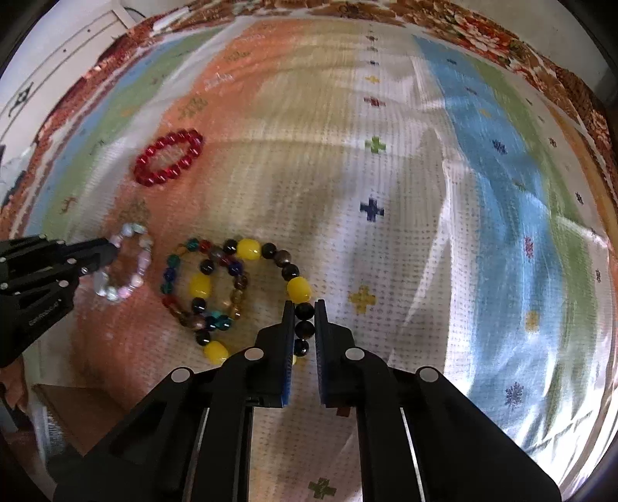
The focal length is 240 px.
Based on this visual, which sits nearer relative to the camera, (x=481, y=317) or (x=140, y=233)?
(x=481, y=317)

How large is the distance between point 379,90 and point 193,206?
0.21 metres

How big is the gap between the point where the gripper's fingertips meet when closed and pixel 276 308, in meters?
0.02

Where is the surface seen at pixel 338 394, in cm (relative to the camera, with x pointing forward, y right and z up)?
(6.6, 1.0, -4.5)

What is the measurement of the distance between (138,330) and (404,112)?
0.28 meters

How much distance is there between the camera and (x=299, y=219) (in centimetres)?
14.7

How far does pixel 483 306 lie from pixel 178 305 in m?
0.20

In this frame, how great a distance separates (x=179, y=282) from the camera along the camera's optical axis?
0.458 ft

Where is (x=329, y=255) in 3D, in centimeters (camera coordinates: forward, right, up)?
(13.8, 1.2, -0.1)

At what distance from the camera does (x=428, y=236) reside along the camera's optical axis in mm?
135

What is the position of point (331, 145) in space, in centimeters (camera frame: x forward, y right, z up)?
(16.5, 1.7, 8.1)

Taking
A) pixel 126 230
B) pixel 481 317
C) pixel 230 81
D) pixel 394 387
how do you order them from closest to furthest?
pixel 394 387 < pixel 481 317 < pixel 126 230 < pixel 230 81

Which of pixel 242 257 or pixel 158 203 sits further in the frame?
pixel 158 203

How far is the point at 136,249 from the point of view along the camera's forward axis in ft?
0.49

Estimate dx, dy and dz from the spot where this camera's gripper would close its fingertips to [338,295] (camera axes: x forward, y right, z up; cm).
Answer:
(0.0, 1.5, 1.3)

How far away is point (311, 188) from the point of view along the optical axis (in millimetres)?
154

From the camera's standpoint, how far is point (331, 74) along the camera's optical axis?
20.6 cm

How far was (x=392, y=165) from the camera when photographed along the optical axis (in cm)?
15.6

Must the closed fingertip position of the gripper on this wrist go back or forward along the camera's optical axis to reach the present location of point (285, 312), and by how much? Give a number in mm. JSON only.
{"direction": "back", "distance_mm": 22}

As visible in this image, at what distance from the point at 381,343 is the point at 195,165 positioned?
0.620ft

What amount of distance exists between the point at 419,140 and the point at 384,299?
132 mm

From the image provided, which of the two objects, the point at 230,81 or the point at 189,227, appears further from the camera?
the point at 230,81

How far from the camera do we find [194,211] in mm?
157

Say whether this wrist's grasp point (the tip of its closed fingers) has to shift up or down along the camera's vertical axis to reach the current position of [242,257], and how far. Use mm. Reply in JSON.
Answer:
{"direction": "up", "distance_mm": 34}

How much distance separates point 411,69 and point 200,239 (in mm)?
312

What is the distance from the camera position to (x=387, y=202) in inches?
5.76

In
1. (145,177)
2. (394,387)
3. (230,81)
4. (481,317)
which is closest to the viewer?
(394,387)
